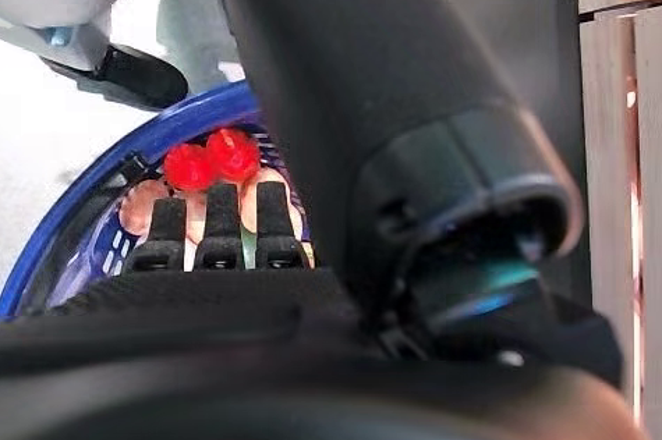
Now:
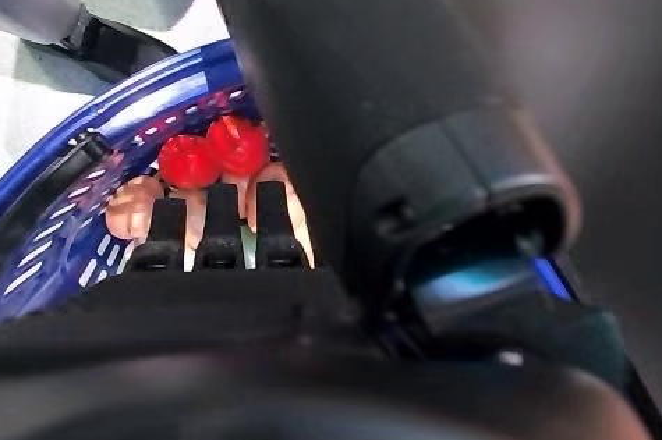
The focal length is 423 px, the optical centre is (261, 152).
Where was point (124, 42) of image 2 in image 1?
[134, 63]
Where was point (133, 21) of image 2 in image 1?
[139, 43]
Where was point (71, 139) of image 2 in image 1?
[123, 158]
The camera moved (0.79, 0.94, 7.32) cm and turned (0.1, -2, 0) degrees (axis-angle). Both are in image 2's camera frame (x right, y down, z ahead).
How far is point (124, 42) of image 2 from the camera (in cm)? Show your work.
Same point in image 1: (134, 63)
Lens distortion: small
With the camera's turn undone = (134, 63) rotated by (-0.1, 2, 0) degrees = (150, 65)
Disparity in x = 150 - 124 = 26 px
Pixels from centre = 150 - 261 = -111 px
Depth = (focal length · move right - pixels from centre · move ahead) / disparity = (423 · 0.79 - (-111) · 7.32) / 26 = (334.17 - (-812.52)) / 26 = 1146.69 / 26 = 44.1 cm
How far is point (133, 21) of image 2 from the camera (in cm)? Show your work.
Same point in image 1: (139, 43)
Lens distortion: small
With the camera's turn undone = (139, 43) rotated by (-0.1, 2, 0) degrees = (155, 45)
Disparity in y = 45 - 21 = 24 px
Pixels from centre = 45 - 152 = -107 px
Depth = (focal length · move down - pixels from centre · move ahead) / disparity = (423 · 0.94 - (-107) · 7.32) / 24 = (397.62 - (-783.24)) / 24 = 1180.86 / 24 = 49.2 cm
